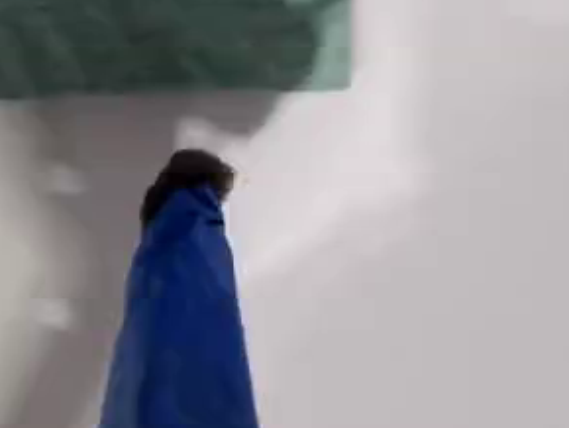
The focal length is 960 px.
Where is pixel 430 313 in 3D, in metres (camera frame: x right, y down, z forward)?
(0.036, 0.025, 0.249)

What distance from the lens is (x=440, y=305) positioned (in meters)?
0.25

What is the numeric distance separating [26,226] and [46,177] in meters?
0.02

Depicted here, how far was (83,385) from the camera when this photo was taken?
0.27 meters

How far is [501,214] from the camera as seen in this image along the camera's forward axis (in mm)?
232

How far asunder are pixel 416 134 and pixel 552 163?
0.03m

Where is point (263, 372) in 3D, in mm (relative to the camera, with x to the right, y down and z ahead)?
(-6, 43, 265)

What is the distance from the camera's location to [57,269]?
25.5cm

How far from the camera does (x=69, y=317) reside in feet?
0.86

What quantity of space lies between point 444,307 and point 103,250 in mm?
88

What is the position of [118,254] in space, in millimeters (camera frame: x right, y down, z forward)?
(-43, 11, 250)

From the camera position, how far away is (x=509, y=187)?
228 millimetres

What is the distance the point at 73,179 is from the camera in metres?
0.24

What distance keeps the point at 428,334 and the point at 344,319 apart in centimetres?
2.1

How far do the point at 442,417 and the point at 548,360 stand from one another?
32 millimetres

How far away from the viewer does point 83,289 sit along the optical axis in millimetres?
257

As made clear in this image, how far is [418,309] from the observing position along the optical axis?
24.9cm
